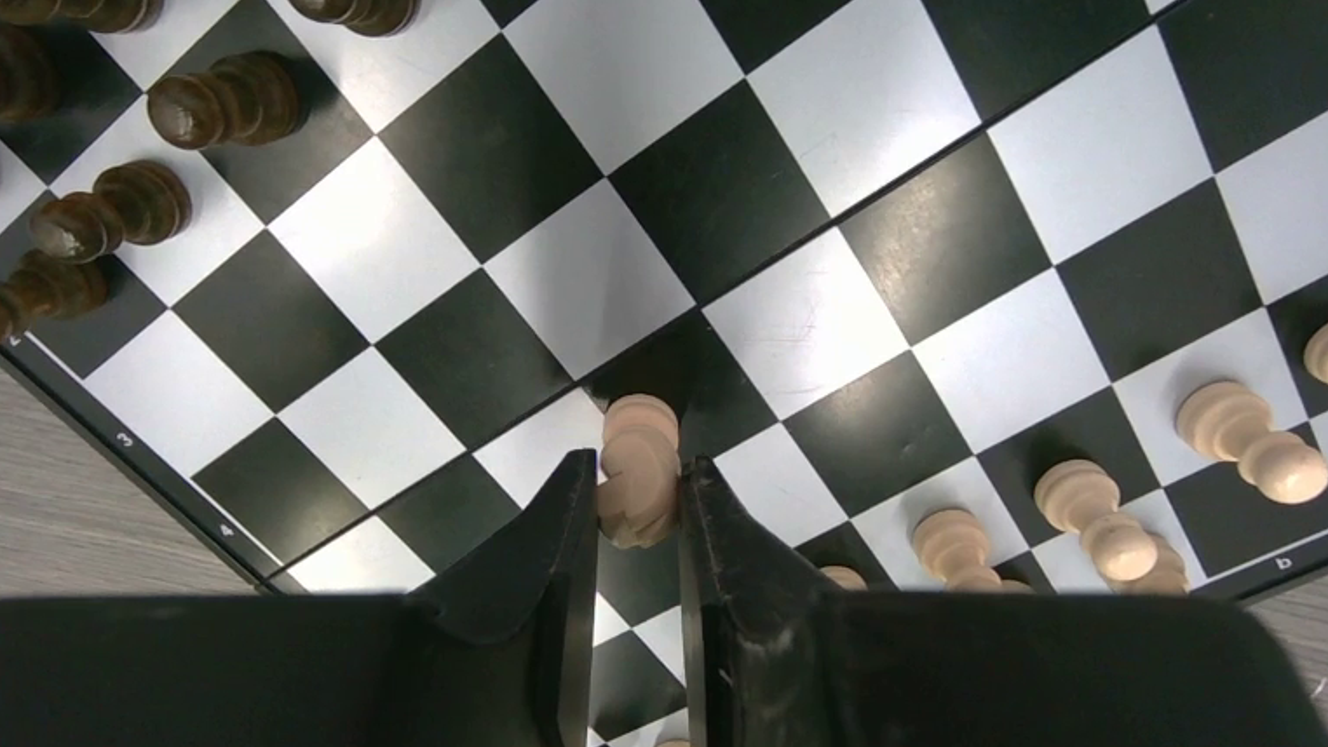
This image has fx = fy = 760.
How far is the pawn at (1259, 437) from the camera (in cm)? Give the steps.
Physical size ~ 1.4 cm
Opposite edges: (1237, 471), (1273, 416)
Apparent size = sqrt((1273 - 1237)**2 + (471 - 416)**2) = 66 px
Depth = focal length * physical size / apparent size = 760 * 1.4 / 66 = 16.1 cm
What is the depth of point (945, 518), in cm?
17.2
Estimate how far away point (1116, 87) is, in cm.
13.4
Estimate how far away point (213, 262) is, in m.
0.156
